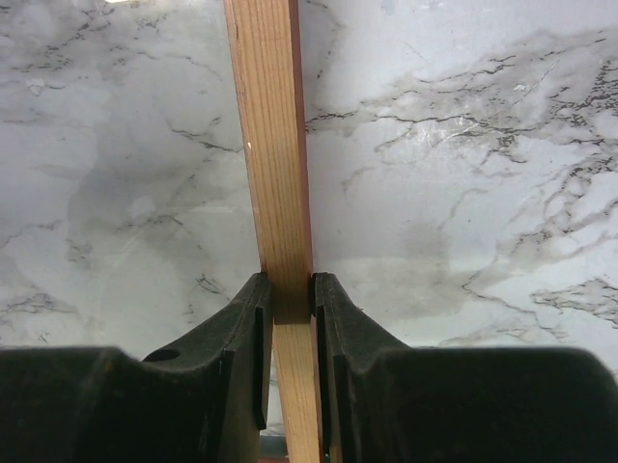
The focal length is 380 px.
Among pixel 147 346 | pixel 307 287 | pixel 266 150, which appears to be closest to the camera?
pixel 266 150

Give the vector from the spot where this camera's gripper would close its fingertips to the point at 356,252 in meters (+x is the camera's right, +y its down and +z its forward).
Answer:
(0.025, -0.012, 0.014)

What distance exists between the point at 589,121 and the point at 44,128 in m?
0.198

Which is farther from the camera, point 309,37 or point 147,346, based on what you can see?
point 147,346

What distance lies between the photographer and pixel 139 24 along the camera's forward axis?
0.123 metres

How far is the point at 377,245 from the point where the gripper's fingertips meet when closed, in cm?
3.8

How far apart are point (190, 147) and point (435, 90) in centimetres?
9.0

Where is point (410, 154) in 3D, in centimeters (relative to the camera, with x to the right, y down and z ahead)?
(3.6, -2.9, 13.9)

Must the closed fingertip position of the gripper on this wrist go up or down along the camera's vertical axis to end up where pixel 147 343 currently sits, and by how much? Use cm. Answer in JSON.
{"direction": "down", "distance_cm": 4.0}

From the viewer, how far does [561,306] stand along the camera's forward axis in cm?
17.1

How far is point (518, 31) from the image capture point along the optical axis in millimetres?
116

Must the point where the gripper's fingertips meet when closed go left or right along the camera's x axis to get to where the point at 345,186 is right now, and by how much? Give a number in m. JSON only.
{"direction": "right", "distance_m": 0.019}

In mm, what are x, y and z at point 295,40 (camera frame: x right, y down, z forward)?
(-5, -58, 113)

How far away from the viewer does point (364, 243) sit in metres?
0.160

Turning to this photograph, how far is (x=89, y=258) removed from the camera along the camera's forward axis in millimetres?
175

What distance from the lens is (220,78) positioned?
13.0 cm

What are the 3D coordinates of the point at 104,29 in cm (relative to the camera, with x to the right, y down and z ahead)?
(-6.9, -6.8, 12.4)

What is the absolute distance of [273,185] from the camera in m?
0.120

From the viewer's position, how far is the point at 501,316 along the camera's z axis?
17.6 centimetres

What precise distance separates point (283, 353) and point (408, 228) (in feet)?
0.235

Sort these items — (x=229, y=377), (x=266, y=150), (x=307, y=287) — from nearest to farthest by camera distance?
1. (x=229, y=377)
2. (x=266, y=150)
3. (x=307, y=287)

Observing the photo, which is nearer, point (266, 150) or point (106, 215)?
point (266, 150)

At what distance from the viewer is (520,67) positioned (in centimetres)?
12.2

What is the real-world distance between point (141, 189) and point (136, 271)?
44 millimetres

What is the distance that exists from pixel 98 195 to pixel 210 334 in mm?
104

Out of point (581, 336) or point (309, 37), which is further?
point (581, 336)

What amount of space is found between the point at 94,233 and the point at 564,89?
19.2 cm
